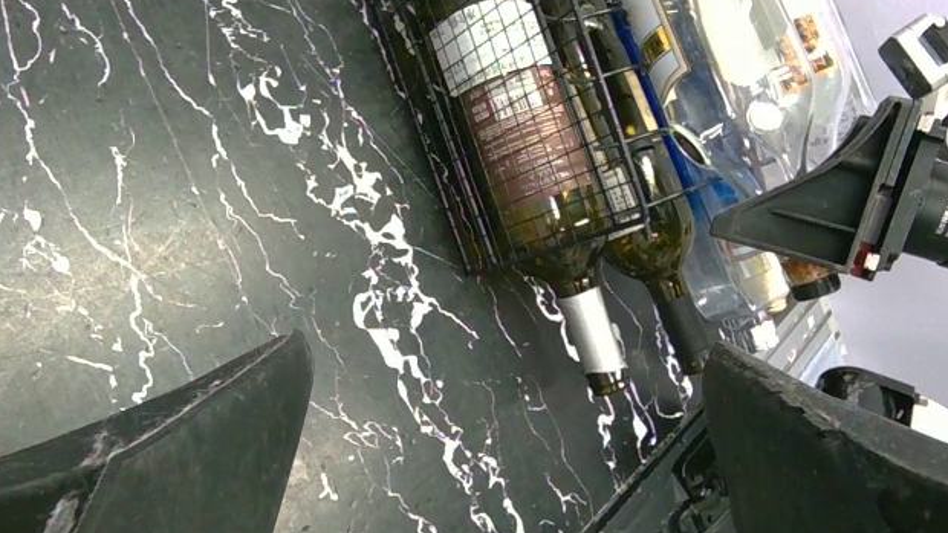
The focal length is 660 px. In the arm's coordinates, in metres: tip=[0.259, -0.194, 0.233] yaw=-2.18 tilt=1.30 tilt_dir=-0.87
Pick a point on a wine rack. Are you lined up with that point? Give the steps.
Wine rack: at (538, 156)
Spot straight below the gripper: (175, 408)
Error right in the picture ≈ 0.158 m
Error up in the picture ≈ 0.156 m
Picture right, in the arm's axes = (cos(yaw), sin(yaw)) = (cos(-2.18), sin(-2.18)) = (-0.572, -0.820)
Picture up, in the arm's axes = (-sin(yaw), cos(yaw)) = (0.820, -0.572)
Move = error right × picture right + error up × picture up = 0.158 × (-0.572, -0.820) + 0.156 × (0.820, -0.572) = (0.038, -0.219) m
New position = tip + move = (0.259, -0.194) + (0.038, -0.219) = (0.297, -0.413) m
Distance to move = √(0.038² + (-0.219)²) = 0.222 m
Lined up (within 0.02 m)? 0.222 ≥ 0.02, so no
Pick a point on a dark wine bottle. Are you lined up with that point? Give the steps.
Dark wine bottle: at (646, 252)
Spot straight below the gripper: (175, 408)
Error right in the picture ≈ 0.281 m
Error up in the picture ≈ 0.127 m
Picture right, in the arm's axes = (cos(yaw), sin(yaw)) = (cos(-2.18), sin(-2.18)) = (-0.572, -0.820)
Picture up, in the arm's axes = (-sin(yaw), cos(yaw)) = (0.820, -0.572)
Move = error right × picture right + error up × picture up = 0.281 × (-0.572, -0.820) + 0.127 × (0.820, -0.572) = (-0.057, -0.303) m
New position = tip + move = (0.259, -0.194) + (-0.057, -0.303) = (0.202, -0.497) m
Distance to move = √((-0.057)² + (-0.303)²) = 0.308 m
Lined up (within 0.02 m)? 0.308 ≥ 0.02, so no
